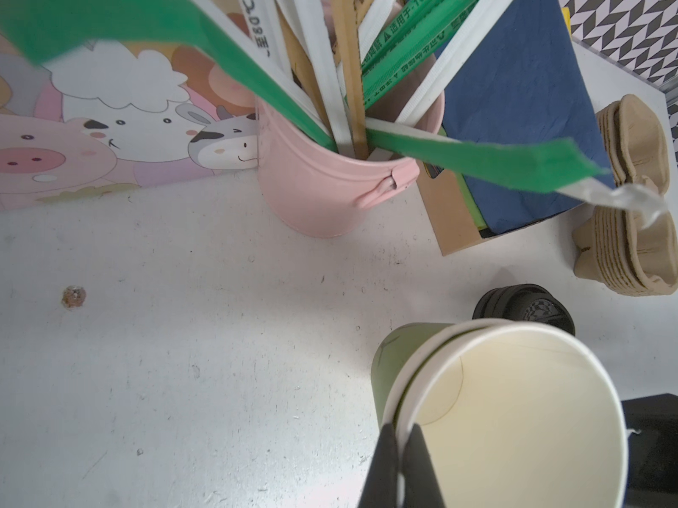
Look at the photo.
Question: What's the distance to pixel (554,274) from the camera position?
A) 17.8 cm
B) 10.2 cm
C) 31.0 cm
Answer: C)

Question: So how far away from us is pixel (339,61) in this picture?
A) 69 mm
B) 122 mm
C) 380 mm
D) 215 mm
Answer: B)

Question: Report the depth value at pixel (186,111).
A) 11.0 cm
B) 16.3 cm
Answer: B)

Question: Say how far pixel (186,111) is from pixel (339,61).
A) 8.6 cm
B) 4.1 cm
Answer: A)

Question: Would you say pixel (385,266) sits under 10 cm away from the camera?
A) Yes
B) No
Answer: B)

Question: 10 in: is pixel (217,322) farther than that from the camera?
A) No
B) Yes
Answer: A)

